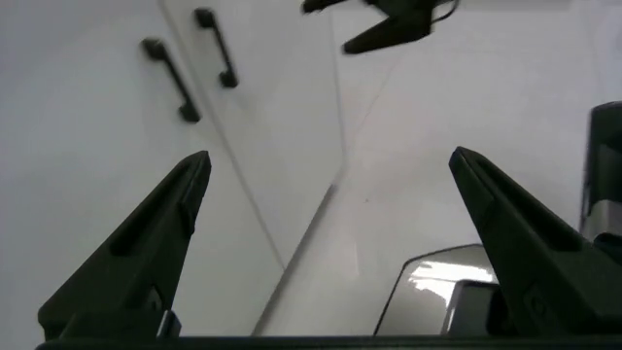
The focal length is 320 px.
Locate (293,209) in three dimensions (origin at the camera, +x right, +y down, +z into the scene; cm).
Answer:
(-3.5, 6.6, 73.8)

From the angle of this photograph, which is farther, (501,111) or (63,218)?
(501,111)

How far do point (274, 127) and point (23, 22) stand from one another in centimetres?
38.8

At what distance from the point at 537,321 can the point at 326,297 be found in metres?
0.762

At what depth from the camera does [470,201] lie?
0.117 m

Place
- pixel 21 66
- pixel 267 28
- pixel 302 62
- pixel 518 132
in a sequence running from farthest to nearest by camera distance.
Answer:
pixel 518 132
pixel 302 62
pixel 267 28
pixel 21 66

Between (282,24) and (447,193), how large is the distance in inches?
25.44

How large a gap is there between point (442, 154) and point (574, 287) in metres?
0.990

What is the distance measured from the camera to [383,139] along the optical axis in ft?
3.498

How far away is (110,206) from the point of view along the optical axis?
1.131 feet

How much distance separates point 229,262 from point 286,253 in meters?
0.211

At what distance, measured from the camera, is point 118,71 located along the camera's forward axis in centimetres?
32.5

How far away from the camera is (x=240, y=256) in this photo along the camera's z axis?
1.923ft

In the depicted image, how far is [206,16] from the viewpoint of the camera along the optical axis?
38.5cm

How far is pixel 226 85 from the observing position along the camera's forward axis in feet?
1.481

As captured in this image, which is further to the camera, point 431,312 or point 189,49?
point 431,312

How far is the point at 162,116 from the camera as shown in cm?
38.2

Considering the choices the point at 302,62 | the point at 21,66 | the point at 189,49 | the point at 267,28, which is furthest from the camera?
the point at 302,62

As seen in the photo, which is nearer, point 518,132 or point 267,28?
point 267,28

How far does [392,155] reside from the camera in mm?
1021

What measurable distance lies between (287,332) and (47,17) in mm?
725

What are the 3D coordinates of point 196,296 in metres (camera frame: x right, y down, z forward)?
(-0.173, 0.179, 0.498)

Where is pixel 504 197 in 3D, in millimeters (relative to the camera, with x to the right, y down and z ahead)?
(63, 5, 102)
